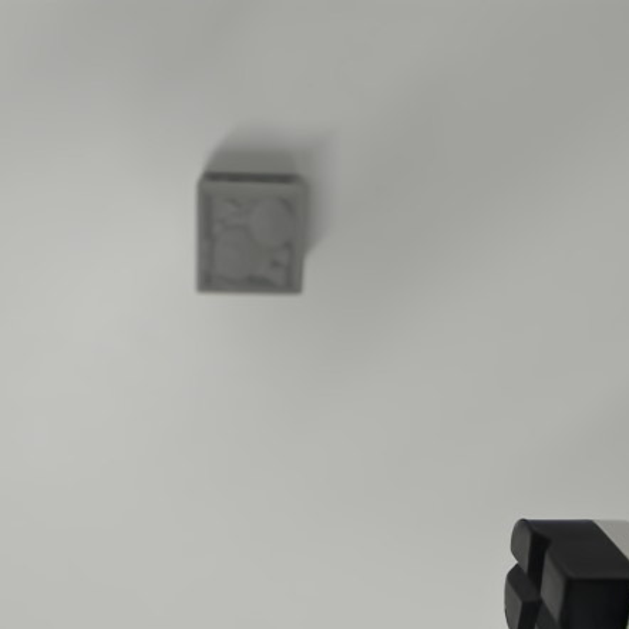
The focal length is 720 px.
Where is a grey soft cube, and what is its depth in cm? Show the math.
Pixel: (251, 212)
Endpoints: (198, 232), (303, 232)
Size in pixels = 303 - 198 = 105 px
True size ≈ 5.2 cm
Depth = focal length × true size / size in pixels = 720 × 5.2 / 105 = 35.7 cm
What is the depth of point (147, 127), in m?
0.385
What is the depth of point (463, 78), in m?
0.375
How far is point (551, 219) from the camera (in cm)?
39.7
